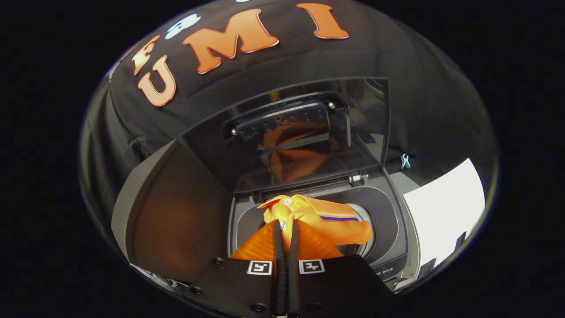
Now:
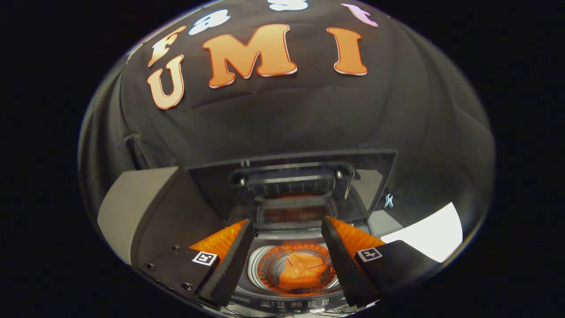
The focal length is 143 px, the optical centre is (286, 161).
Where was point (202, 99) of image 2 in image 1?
[195, 86]
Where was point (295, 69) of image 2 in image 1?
[277, 41]
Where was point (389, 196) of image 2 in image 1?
[404, 156]
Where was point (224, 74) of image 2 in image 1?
[210, 60]
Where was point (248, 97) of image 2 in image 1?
[239, 74]
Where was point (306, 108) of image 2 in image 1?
[297, 73]
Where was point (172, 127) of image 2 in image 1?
[173, 120]
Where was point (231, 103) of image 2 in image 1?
[224, 82]
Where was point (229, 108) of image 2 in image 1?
[223, 87]
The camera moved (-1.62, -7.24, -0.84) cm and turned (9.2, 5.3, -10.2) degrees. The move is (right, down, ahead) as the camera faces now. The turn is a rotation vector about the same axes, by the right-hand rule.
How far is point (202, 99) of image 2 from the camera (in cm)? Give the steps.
In image 1: (195, 86)
Lens distortion: too large to triangulate
Estimated depth ≈ 49.3 cm
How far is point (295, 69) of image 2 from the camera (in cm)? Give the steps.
In image 1: (277, 41)
Lens distortion: too large to triangulate
Estimated depth ≈ 43.8 cm
